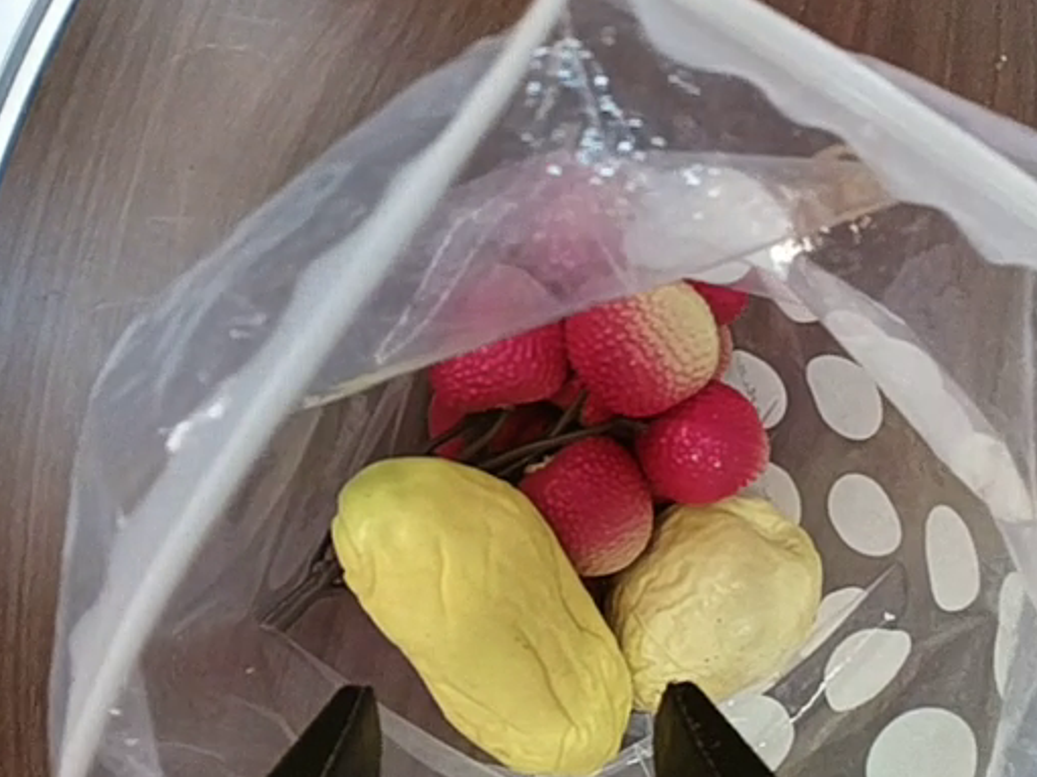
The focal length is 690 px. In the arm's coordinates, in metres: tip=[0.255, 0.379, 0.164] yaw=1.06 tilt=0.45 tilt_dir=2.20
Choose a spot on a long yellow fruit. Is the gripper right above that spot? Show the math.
Long yellow fruit: at (481, 609)
Spot straight below the gripper: (466, 595)
Gap right in the image: about 0.003 m
Gap up in the image: about -0.004 m
Image right, in the arm's axes = (cos(yaw), sin(yaw)) = (cos(1.06), sin(1.06)) = (0.489, 0.872)
Image up, in the arm's axes = (-sin(yaw), cos(yaw)) = (-0.872, 0.489)
Move = gap right * image right + gap up * image up = 0.003 * (0.489, 0.872) + (-0.004) * (-0.872, 0.489) = (0.005, 0.001) m
Goal = tip + move = (0.255, 0.379) + (0.005, 0.001) = (0.260, 0.380) m
Distance to move = sqrt(0.005^2 + 0.001^2) = 0.005 m
Lined up (within 0.02 m)? 0.005 < 0.02, so yes
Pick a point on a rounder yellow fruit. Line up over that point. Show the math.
Rounder yellow fruit: at (721, 597)
Spot straight below the gripper: (466, 595)
Gap right in the image: about 0.078 m
Gap up in the image: about -0.018 m
Image right, in the arm's axes = (cos(yaw), sin(yaw)) = (cos(1.06), sin(1.06)) = (0.489, 0.872)
Image up, in the arm's axes = (-sin(yaw), cos(yaw)) = (-0.872, 0.489)
Move = gap right * image right + gap up * image up = 0.078 * (0.489, 0.872) + (-0.018) * (-0.872, 0.489) = (0.054, 0.059) m
Goal = tip + move = (0.255, 0.379) + (0.054, 0.059) = (0.309, 0.438) m
Distance to move = sqrt(0.054^2 + 0.059^2) = 0.080 m
Lined up to begin with (within 0.02 m)? 0.080 >= 0.02, so no
